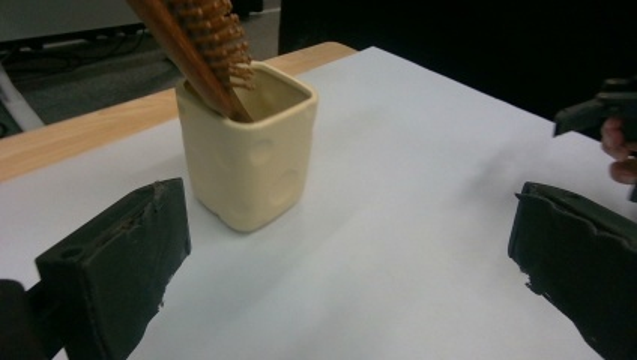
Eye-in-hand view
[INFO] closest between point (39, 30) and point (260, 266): Point (260, 266).
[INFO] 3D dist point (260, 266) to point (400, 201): 15.6 cm.
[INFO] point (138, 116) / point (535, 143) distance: 52.9 cm.
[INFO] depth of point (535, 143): 45.6 cm.
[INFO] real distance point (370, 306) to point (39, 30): 168.0 cm.
